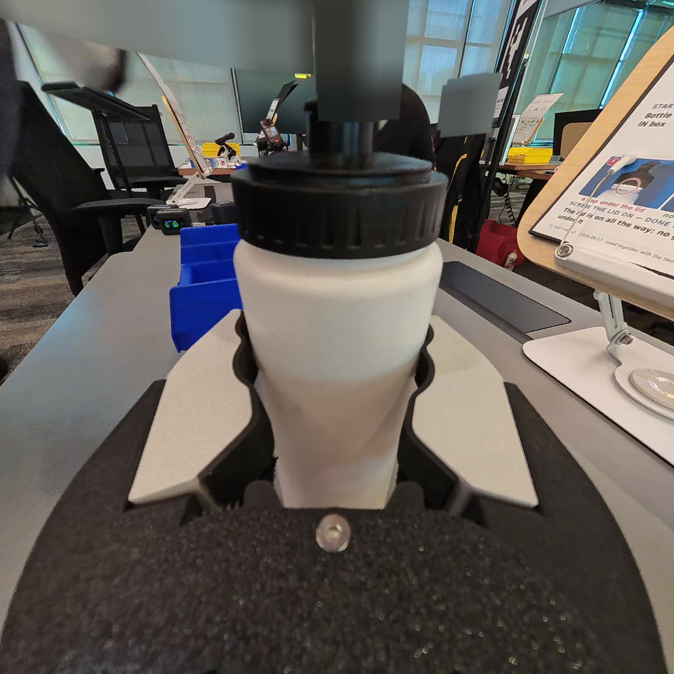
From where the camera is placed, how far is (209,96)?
151.57 inches

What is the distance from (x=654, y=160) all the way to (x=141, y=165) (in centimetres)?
304.9

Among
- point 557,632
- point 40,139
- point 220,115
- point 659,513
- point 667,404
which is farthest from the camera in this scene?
point 220,115

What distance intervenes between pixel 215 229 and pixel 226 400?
16.51 inches

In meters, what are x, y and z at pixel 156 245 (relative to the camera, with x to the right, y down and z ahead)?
(-0.420, -0.213, 0.659)

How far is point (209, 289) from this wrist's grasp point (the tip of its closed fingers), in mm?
175

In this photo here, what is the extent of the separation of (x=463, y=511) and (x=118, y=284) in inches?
23.62

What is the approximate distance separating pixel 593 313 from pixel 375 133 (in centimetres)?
85.9

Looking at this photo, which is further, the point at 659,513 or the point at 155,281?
the point at 155,281

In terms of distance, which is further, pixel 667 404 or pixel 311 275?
pixel 667 404

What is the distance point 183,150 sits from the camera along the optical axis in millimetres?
3532

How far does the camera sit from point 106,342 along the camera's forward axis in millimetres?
352

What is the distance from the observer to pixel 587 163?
10.54 inches

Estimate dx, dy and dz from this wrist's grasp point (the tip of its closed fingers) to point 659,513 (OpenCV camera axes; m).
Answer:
(0.228, 0.135, 0.056)

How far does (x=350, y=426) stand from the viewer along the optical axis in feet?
0.345

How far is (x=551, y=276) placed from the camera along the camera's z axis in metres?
2.227

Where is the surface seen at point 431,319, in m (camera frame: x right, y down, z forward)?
(0.040, -0.007, 0.118)

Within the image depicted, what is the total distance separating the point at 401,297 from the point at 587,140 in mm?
347

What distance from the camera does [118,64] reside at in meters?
3.087

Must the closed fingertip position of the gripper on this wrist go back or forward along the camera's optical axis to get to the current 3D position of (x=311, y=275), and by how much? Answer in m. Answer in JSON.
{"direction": "back", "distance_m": 0.070}

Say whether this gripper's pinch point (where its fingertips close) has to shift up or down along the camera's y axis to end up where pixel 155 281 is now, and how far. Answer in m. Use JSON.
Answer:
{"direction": "up", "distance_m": 0.087}

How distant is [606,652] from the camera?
41mm

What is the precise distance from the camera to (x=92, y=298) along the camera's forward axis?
444mm

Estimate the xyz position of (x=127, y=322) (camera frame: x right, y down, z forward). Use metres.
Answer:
(-0.290, -0.021, 0.391)

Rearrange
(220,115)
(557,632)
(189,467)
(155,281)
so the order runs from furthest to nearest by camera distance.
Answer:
(220,115) > (155,281) > (189,467) > (557,632)

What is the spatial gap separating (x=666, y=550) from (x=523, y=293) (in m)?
0.381

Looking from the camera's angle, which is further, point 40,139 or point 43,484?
point 40,139
